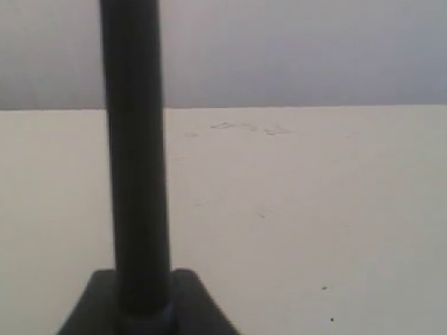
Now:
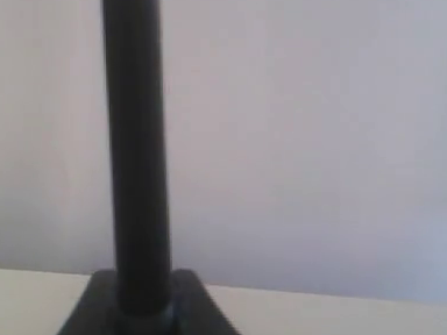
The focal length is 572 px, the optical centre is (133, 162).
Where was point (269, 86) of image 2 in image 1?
out of view
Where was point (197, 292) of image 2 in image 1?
on the gripper
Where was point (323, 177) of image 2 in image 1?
out of view
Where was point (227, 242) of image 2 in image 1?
[402, 30]
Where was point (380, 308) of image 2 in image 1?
out of view
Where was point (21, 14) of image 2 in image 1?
out of view
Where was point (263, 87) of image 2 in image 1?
out of view
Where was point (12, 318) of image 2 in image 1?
hidden
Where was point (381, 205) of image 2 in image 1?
out of view
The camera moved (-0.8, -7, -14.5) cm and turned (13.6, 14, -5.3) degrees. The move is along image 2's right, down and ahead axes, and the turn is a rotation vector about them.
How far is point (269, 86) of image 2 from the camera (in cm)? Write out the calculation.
Same point in image 1: out of view, so can't triangulate
Depth by eye ≈ 60.5 cm
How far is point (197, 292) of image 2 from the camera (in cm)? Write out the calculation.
Same point in image 1: it moves with the camera, so can't triangulate
Depth by eye ≈ 10.7 cm
